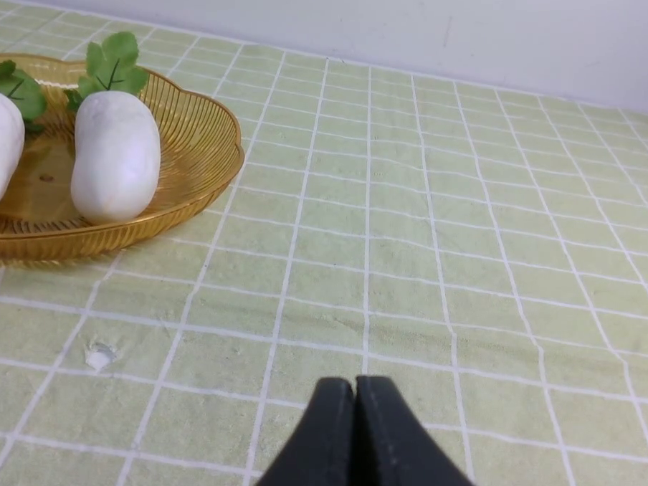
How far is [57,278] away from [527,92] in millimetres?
595

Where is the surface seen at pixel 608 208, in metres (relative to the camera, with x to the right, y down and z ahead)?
(0.239, -0.029, 0.544)

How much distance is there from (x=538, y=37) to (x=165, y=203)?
0.51m

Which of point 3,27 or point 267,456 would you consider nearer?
point 267,456

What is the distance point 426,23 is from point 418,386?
0.52 meters

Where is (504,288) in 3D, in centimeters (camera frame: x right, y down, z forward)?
(11.7, 3.0, 42.0)

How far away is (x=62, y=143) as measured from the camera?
1.574 feet

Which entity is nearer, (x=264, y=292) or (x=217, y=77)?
(x=264, y=292)

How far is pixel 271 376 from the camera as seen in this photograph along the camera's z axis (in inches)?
12.62

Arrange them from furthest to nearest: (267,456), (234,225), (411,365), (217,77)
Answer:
(217,77)
(234,225)
(411,365)
(267,456)

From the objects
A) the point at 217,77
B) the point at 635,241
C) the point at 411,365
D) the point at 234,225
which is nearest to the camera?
the point at 411,365

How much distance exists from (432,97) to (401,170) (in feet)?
0.64

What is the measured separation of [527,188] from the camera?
1.807ft

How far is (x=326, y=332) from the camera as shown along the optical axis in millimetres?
356

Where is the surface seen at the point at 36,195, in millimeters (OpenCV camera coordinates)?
(-183, -30, 419)

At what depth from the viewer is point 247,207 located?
0.45m

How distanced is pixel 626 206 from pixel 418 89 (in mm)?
262

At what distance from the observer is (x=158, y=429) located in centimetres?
28.5

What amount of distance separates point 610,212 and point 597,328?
17.5 cm

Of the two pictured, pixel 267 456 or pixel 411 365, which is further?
pixel 411 365

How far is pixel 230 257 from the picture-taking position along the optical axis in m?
0.40

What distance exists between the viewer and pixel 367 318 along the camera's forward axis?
371 millimetres

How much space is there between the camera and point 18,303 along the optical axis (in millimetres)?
336
